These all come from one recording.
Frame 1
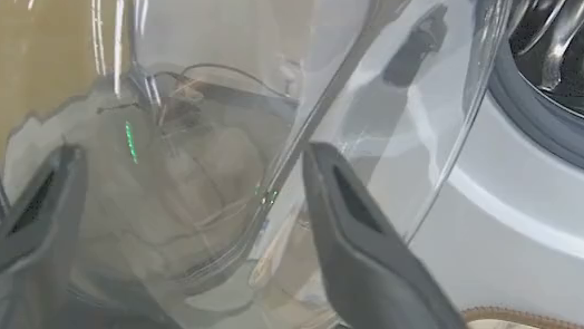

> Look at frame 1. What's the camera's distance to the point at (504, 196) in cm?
58.9 cm from the camera.
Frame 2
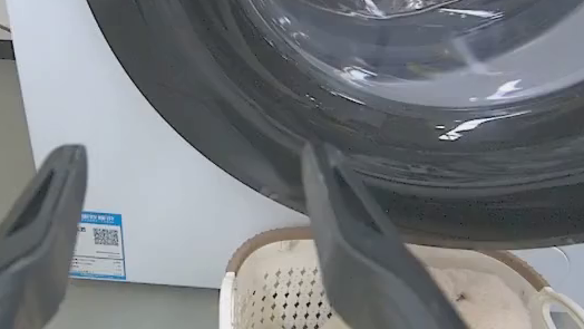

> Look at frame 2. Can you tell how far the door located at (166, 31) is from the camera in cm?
It's roughly 38.6 cm from the lens.
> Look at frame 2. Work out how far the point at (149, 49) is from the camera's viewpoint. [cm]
Looks like 39.1 cm.
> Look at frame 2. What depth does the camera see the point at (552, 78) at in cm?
47.5 cm, roughly.
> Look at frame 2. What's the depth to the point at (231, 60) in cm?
41.5 cm from the camera.
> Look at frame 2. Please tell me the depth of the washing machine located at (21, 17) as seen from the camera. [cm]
I'd say 40.1 cm.
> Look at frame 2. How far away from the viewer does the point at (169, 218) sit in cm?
55.7 cm or so.
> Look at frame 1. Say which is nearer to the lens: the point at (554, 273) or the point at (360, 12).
Should be the point at (360, 12).
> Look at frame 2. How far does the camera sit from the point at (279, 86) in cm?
Estimated at 43.6 cm.
